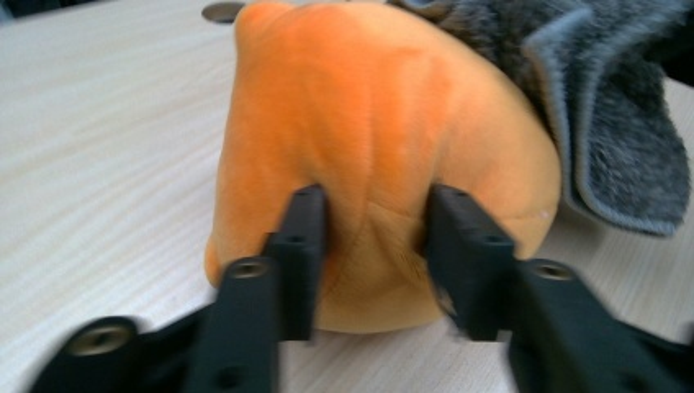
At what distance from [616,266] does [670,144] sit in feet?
0.23

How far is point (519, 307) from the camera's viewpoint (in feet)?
0.22

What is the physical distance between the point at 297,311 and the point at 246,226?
4.0 centimetres

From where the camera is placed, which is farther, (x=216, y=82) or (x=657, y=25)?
(x=216, y=82)

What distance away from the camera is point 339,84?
0.09 m

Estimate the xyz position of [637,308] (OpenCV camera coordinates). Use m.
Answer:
(0.148, 0.057, 0.177)

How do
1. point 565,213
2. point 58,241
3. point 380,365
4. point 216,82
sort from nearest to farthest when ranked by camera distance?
point 380,365 → point 58,241 → point 565,213 → point 216,82

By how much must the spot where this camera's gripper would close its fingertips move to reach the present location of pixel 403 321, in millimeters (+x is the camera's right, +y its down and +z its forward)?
(9, 36, 6)

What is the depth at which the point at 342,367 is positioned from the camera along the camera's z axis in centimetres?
14.8

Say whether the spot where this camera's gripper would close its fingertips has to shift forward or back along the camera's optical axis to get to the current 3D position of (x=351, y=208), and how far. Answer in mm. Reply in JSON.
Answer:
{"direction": "back", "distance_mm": 18}

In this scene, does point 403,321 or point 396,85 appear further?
point 403,321

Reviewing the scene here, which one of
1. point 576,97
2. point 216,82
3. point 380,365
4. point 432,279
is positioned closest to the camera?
point 432,279

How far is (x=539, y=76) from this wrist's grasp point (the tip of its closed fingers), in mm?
71

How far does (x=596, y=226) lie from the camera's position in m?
0.21

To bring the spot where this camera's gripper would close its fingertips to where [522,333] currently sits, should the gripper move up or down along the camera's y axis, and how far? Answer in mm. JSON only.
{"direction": "down", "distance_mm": 19}

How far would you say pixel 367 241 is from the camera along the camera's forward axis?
9.6cm

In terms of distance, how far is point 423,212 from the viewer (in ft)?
0.32

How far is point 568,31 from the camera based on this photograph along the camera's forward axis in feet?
0.39

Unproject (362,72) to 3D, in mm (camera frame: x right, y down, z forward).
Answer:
(5, -33, 95)

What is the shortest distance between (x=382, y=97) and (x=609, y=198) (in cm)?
12.8

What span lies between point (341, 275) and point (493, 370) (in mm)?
100

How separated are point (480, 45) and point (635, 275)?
0.497 ft

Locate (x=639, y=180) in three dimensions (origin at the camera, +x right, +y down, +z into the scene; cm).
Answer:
(13.1, -0.7, 15.7)

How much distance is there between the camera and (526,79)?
128mm

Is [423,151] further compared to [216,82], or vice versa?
[216,82]

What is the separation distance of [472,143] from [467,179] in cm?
1.0

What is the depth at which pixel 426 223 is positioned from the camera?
0.321ft
